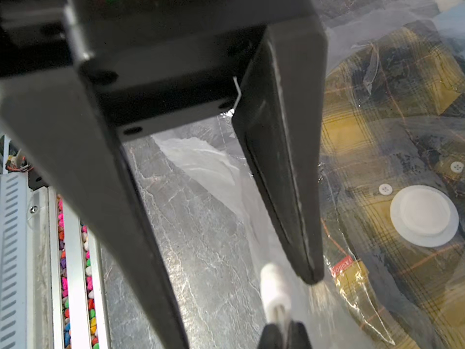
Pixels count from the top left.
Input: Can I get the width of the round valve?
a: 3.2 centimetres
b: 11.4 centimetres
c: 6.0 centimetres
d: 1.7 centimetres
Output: c
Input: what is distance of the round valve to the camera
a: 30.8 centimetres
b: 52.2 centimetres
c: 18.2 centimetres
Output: a
